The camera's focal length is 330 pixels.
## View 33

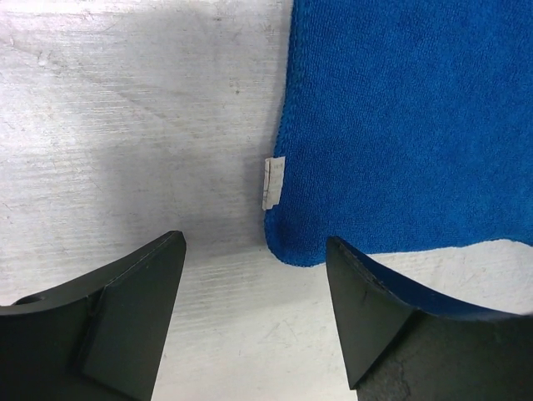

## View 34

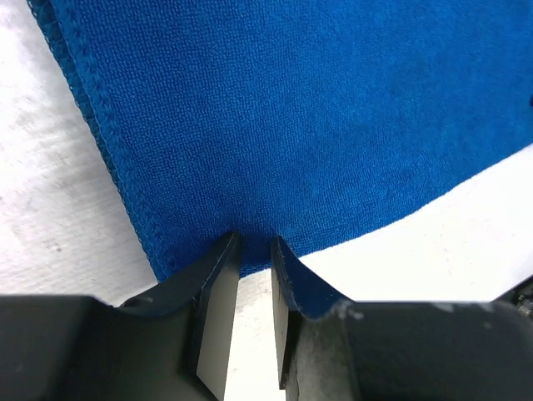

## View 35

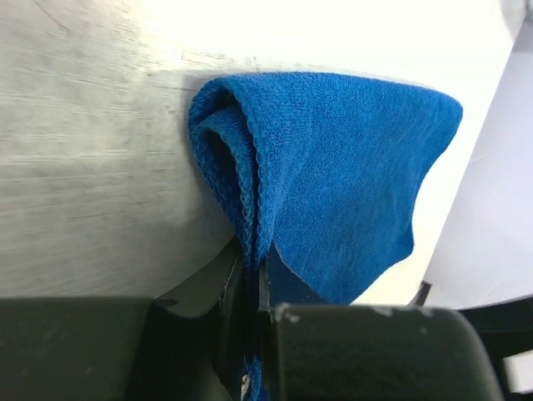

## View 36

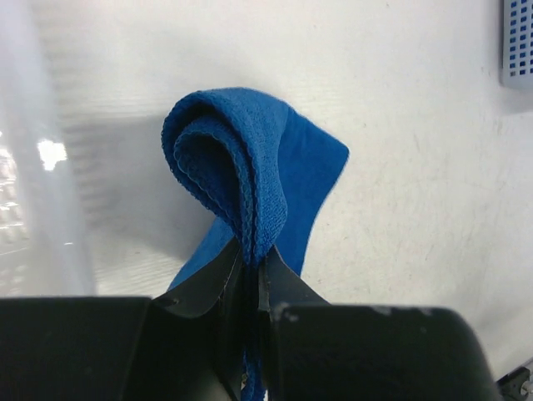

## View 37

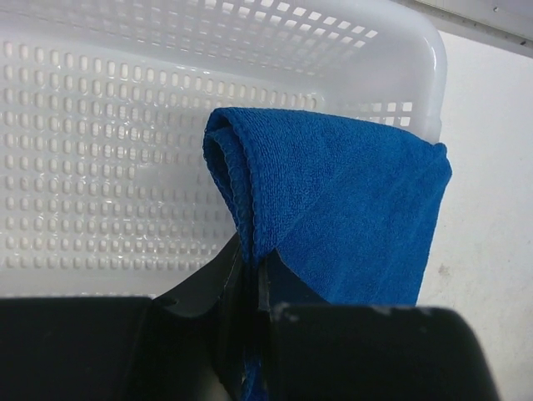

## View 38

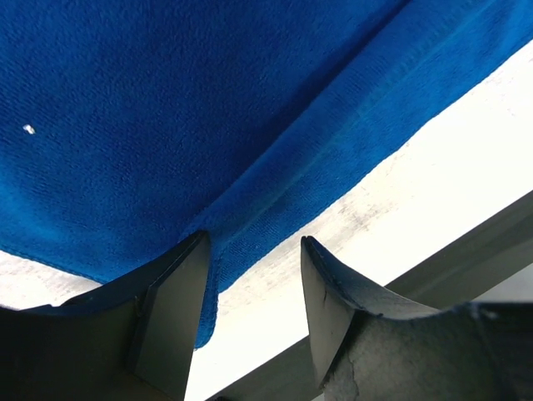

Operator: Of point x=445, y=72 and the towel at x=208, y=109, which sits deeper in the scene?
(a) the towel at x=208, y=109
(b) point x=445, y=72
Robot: b
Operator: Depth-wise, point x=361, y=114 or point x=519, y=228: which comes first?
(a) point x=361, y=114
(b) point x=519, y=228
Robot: a
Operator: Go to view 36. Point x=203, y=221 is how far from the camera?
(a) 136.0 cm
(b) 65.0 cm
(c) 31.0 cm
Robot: c
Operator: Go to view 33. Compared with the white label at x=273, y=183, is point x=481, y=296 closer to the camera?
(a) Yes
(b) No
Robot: b
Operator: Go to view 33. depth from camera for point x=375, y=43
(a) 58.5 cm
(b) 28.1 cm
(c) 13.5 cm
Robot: c
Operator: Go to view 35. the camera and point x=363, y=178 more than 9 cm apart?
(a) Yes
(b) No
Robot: a
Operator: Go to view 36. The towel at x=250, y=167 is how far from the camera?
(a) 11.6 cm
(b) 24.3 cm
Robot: a
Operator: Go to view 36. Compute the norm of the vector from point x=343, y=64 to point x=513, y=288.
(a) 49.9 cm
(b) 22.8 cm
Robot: a
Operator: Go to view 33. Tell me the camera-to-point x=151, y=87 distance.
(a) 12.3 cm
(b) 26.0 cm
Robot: a
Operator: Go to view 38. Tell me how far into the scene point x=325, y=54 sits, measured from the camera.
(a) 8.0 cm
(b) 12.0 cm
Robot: b
